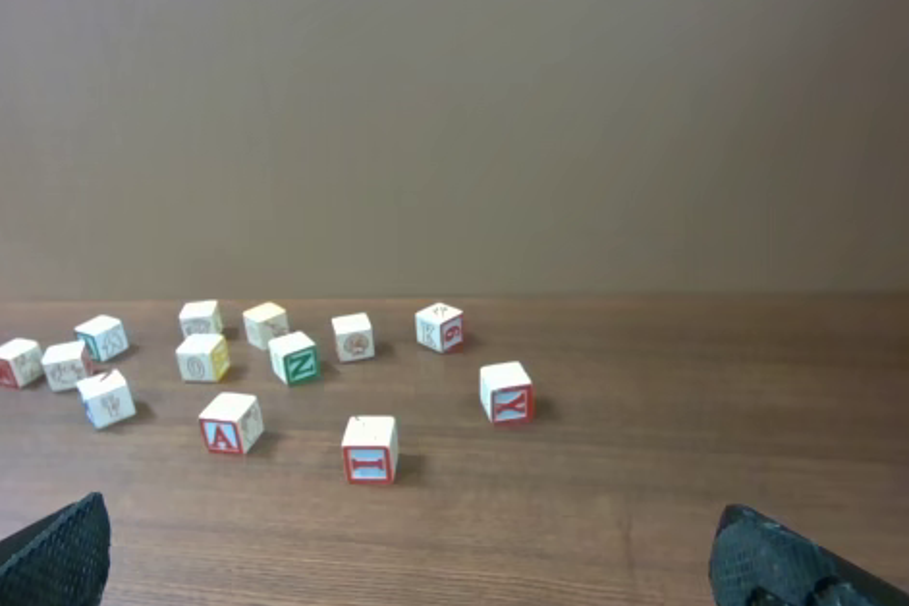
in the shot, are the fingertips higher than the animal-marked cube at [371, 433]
No.
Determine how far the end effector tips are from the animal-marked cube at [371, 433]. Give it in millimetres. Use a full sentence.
The animal-marked cube at [371, 433] lies roughly 294 mm from the fingertips.
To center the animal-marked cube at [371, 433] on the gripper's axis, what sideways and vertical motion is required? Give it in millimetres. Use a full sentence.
To center the animal-marked cube at [371, 433] on the tool axis, the gripper moves 26 mm to the left and 159 mm down.
